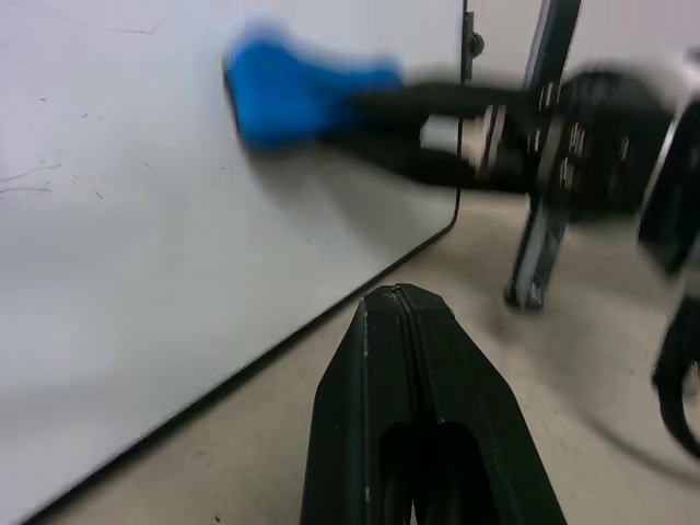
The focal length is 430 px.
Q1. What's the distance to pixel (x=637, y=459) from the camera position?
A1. around 15.8 cm

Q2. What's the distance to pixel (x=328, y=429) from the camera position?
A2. around 6.2 cm

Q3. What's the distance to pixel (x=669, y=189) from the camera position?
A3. around 12.7 cm

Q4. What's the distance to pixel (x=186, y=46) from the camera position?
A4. around 13.2 cm

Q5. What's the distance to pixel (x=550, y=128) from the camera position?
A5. around 13.9 cm

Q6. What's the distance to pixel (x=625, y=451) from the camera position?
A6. around 16.1 cm

